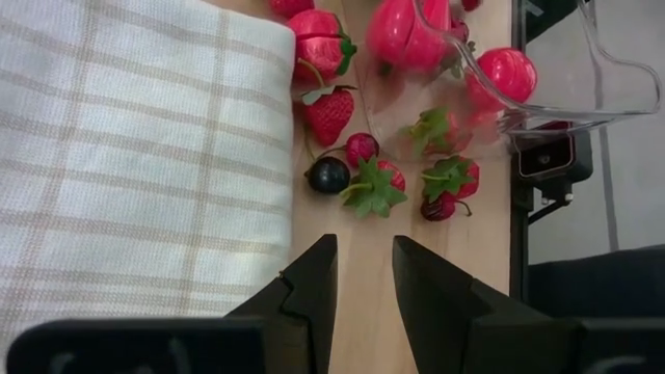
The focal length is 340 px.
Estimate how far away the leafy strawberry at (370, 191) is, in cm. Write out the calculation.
True size ≈ 3.5 cm
Edges: (355, 209), (393, 167)
Apparent size = sqrt((393 - 355)^2 + (209 - 167)^2) = 57 px
Distance from the camera = focal length * true size / apparent size = 340 * 3.5 / 57 = 20.9 cm
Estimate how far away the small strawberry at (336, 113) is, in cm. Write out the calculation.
True size ≈ 3.2 cm
Edges: (311, 129), (353, 103)
Apparent size = sqrt((353 - 311)^2 + (129 - 103)^2) = 49 px
Distance from the camera = focal length * true size / apparent size = 340 * 3.2 / 49 = 22.2 cm
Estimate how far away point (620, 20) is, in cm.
227.1
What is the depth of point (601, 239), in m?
1.747
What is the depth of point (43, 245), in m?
0.138
